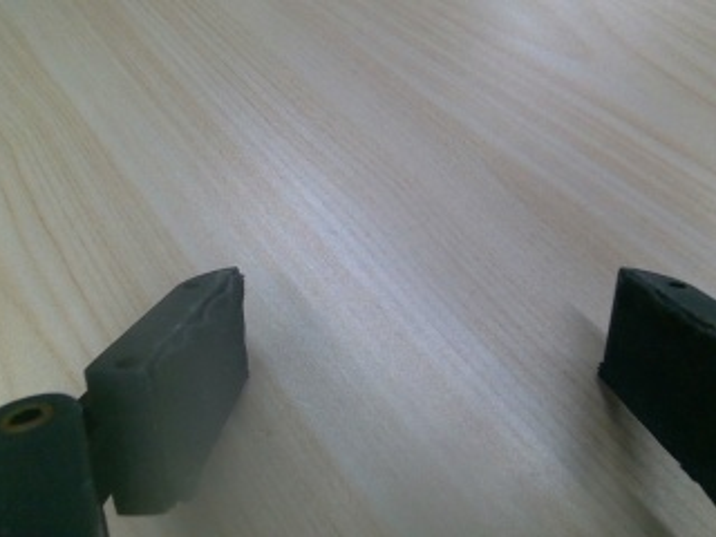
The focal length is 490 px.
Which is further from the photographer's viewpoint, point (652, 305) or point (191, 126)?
point (191, 126)

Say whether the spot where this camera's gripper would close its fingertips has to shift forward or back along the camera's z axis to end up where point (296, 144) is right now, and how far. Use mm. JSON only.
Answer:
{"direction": "forward", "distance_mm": 23}

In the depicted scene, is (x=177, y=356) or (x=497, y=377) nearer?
(x=177, y=356)

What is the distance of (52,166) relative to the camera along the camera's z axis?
13.5cm

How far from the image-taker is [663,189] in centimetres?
12.2

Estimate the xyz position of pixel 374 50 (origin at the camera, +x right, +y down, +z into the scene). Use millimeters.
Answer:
(5, -69, 153)

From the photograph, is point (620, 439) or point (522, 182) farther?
point (522, 182)

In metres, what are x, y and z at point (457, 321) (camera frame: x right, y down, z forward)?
(0.022, 0.012, 0.107)

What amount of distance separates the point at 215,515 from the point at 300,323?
0.04 m

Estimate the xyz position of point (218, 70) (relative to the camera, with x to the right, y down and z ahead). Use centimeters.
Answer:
(-4.3, -6.1, 15.1)

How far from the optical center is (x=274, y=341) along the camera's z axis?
0.351 feet

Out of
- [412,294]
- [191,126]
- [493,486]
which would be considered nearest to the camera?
[493,486]

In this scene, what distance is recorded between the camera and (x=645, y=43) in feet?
0.49

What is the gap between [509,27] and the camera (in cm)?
15.5

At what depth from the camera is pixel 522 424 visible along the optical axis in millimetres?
96

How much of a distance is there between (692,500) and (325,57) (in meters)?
0.15

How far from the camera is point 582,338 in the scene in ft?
0.34

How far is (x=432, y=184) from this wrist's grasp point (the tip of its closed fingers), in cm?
3.2

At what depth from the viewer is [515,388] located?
9.9 cm

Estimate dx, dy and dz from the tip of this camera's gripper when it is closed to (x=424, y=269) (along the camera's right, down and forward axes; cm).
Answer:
(0.1, -0.6, 0.2)

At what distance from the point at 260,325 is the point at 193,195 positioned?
0.04 metres

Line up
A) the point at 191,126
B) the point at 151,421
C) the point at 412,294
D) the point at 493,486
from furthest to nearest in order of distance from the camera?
the point at 191,126 → the point at 412,294 → the point at 493,486 → the point at 151,421

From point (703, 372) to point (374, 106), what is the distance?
0.11 meters

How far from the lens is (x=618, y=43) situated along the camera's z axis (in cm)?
15.0

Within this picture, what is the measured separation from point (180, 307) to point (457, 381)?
0.06m

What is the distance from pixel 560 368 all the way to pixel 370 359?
4.0cm

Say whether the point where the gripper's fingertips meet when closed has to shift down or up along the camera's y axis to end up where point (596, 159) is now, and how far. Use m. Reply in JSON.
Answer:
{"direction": "up", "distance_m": 0.036}
